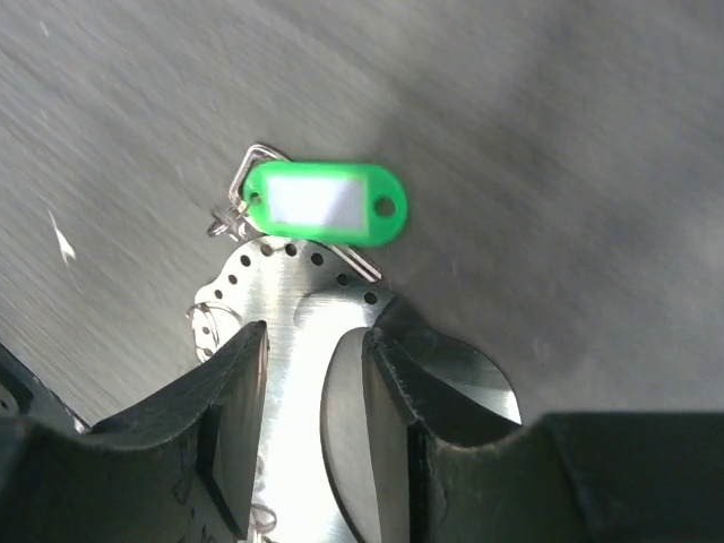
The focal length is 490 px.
> how much deeper in the frame is the green key at (330, 204) than the surface at (482, 40)
[mm] Just the number.
25
> how much deeper in the frame is the surface at (278, 269) than the surface at (484, 420)
[mm] Just the number.
75
> how much deeper in the frame is the surface at (8, 87) than the surface at (562, 212)
[mm] Just the number.
56
> how much deeper in the frame is the surface at (240, 188) than the surface at (611, 328)
[mm] Just the number.
26
> How far is the surface at (278, 269) to the green key at (330, 204) (mm)? Just the number.
32
> how far is the surface at (484, 420) from the surface at (240, 188) in real life
[mm] Just the number.
103
